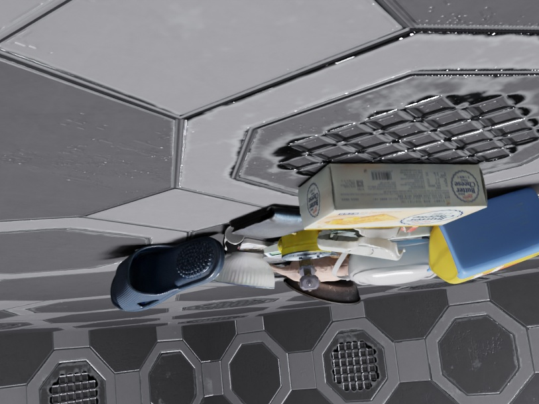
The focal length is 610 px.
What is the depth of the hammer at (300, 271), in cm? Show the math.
Opposite edges: (271, 268), (337, 259)
Real size parallel to the image plane: about 11.7 cm
Size in the image = sqrt((337 - 271)^2 + (268 - 259)^2) = 67 px
Depth = focal length * real size / size in the image = 610 * 11.7 / 67 = 106.5 cm
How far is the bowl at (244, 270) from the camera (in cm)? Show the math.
Opposite edges: (215, 278), (274, 287)
Real size parallel to the image plane: about 11.4 cm
Size in the image = sqrt((274 - 215)^2 + (287 - 278)^2) = 60 px
Depth = focal length * real size / size in the image = 610 * 11.4 / 60 = 115.9 cm
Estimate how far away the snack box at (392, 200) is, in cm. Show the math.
Opposite edges: (298, 197), (485, 191)
Real size parallel to the image plane: about 23.1 cm
Size in the image = sqrt((485 - 298)^2 + (197 - 191)^2) = 187 px
Depth = focal length * real size / size in the image = 610 * 23.1 / 187 = 75.4 cm
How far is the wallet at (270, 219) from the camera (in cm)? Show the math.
Opposite edges: (231, 232), (299, 212)
Real size parallel to the image plane: about 10.6 cm
Size in the image = sqrt((299 - 231)^2 + (232 - 212)^2) = 71 px
Depth = focal length * real size / size in the image = 610 * 10.6 / 71 = 91.1 cm
